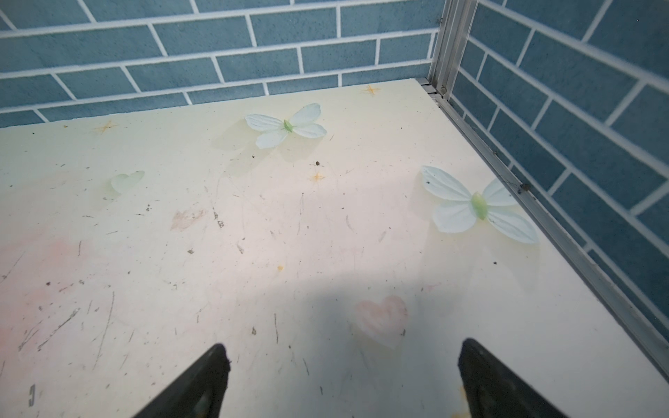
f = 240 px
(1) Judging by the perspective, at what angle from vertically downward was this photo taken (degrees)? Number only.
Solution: 41
